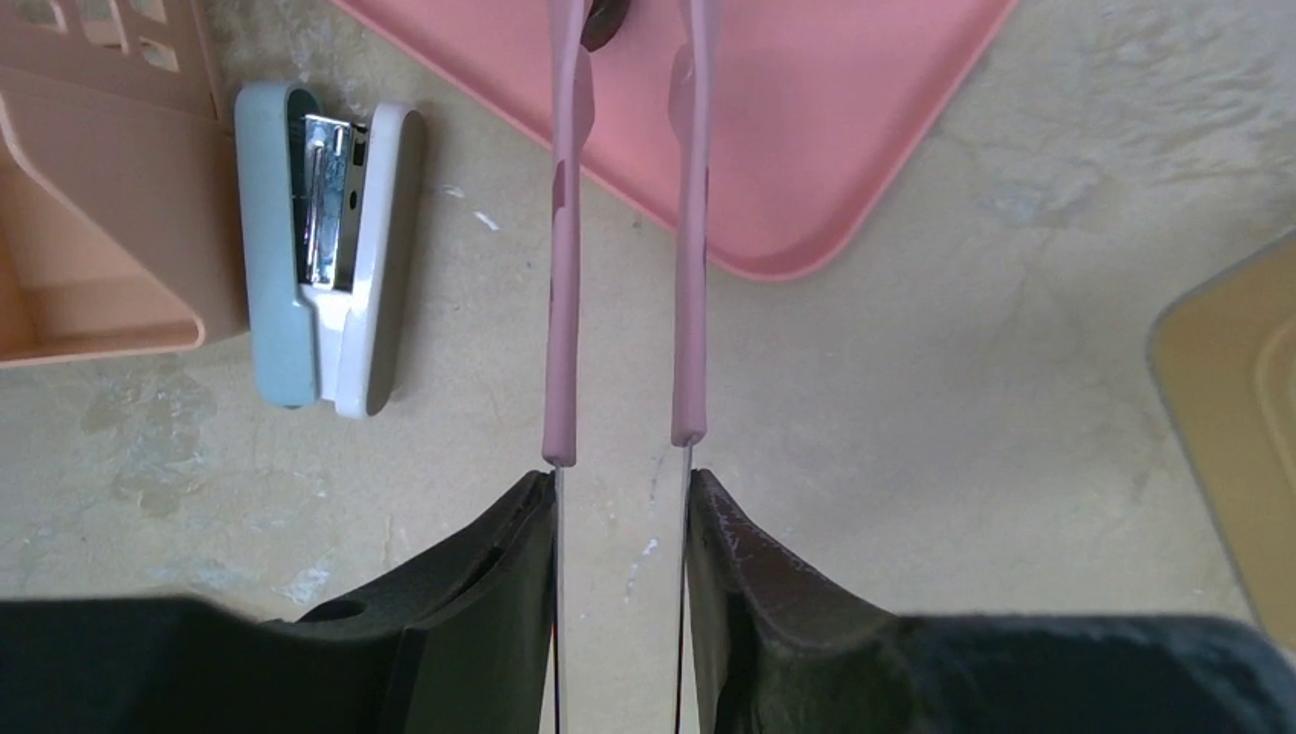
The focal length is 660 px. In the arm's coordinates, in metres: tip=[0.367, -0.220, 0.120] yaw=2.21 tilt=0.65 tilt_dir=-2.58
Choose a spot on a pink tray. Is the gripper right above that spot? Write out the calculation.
Pink tray: pixel (844, 69)
Going straight down, the gripper lands at: (619, 391)
Error right in the picture ≈ 0.078 m
Error up in the picture ≈ 0.114 m
Picture right, in the arm's axes = (cos(yaw), sin(yaw)) = (cos(2.21), sin(2.21)) = (-0.597, 0.803)
Picture up, in the arm's axes = (-sin(yaw), cos(yaw)) = (-0.803, -0.597)
Move = error right × picture right + error up × picture up = 0.078 × (-0.597, 0.803) + 0.114 × (-0.803, -0.597) = (-0.138, -0.005) m
Goal = tip + move = (0.367, -0.220) + (-0.138, -0.005) = (0.229, -0.225) m
Length of the move = √((-0.138)² + (-0.005)²) = 0.138 m
Lined up (within 0.02 m)? 0.138 ≥ 0.02, so no
